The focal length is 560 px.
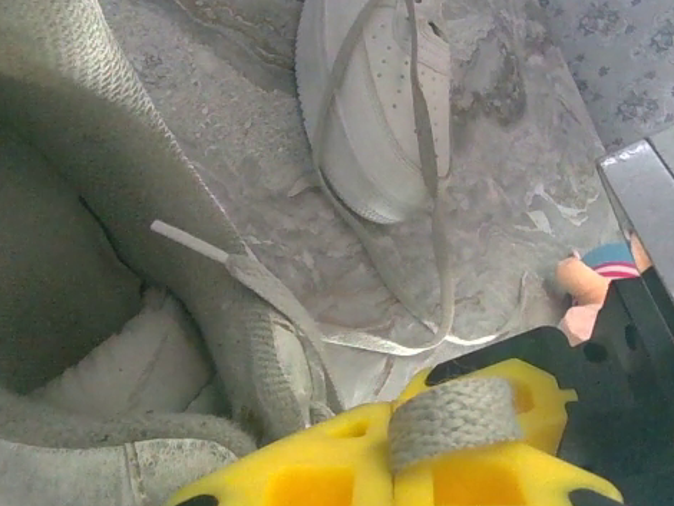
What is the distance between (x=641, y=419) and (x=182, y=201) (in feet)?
0.388

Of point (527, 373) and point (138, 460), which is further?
point (527, 373)

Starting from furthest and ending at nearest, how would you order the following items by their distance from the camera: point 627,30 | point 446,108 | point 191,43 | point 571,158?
point 627,30
point 571,158
point 446,108
point 191,43

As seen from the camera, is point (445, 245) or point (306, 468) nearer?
point (306, 468)

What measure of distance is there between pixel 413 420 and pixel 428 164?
21.1 centimetres

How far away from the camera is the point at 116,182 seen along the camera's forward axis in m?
0.135

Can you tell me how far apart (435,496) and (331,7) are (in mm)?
269

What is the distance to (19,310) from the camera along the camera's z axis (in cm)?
14.9

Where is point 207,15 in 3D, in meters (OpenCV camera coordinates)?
(-0.063, -0.116, 0.273)

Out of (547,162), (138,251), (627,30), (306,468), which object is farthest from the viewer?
(627,30)

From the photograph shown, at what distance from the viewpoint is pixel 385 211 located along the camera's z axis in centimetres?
29.2

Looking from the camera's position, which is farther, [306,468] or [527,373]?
[527,373]

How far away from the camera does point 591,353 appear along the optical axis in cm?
14.5

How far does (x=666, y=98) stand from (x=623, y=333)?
615 mm

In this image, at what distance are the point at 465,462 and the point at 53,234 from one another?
0.125 metres

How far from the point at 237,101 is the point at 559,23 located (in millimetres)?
556

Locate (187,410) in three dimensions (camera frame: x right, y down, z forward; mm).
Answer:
(-35, 37, 137)

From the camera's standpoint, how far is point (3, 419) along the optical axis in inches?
4.01

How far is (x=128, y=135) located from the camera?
0.125 meters

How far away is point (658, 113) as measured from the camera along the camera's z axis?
637 mm

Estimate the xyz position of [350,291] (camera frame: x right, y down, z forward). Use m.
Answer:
(0.007, 0.019, 0.289)

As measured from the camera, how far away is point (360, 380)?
0.278 meters

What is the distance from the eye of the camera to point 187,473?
0.351 ft
